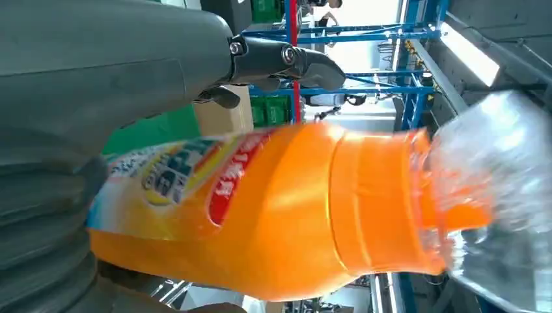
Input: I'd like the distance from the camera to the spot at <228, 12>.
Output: Relative to the camera, the spot at <228, 12> sits at a depth of 88.9 cm.
